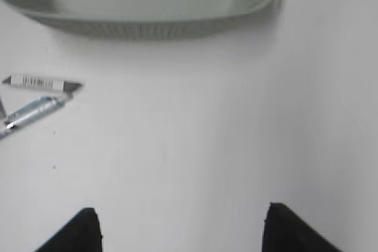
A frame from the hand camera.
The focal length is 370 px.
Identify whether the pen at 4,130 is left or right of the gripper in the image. Left, no doubt.
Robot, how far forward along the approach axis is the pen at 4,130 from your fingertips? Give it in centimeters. Looks like 22.4 centimeters.
